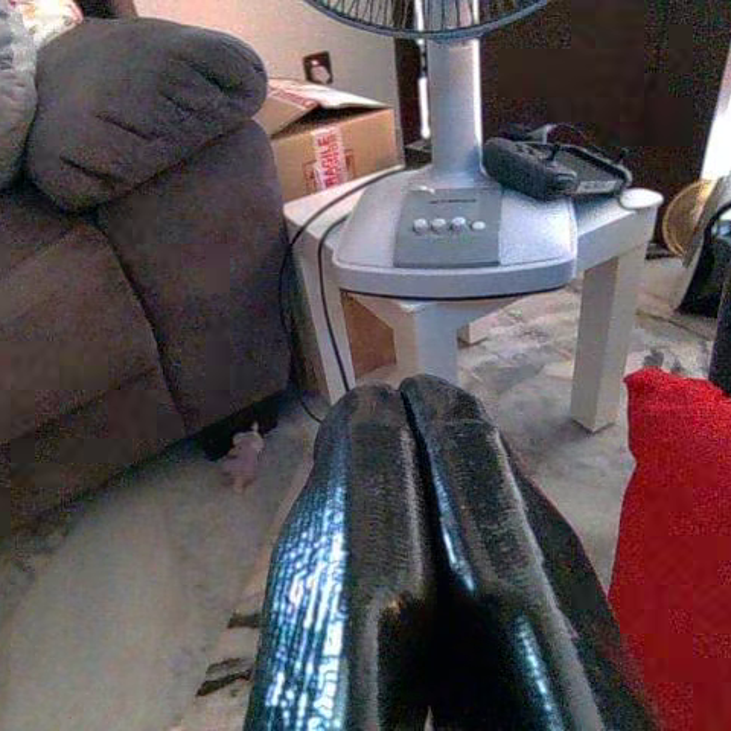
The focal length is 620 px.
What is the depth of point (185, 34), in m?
0.63
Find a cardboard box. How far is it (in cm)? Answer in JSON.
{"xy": [332, 137], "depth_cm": 84.3}
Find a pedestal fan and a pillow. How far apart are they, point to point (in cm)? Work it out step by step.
Pedestal fan: at (437, 232), depth ≈ 56.1 cm
Pillow: at (136, 92), depth ≈ 59.9 cm
Gap across the image ≈ 32.5 cm
Depth gap = 59.9 - 56.1 = 3.8 cm
Total distance = √(gap across the image² + depth gap²) = √(32.5² + 3.8²) = 32.7 cm
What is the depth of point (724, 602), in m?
0.28
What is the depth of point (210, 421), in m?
0.84
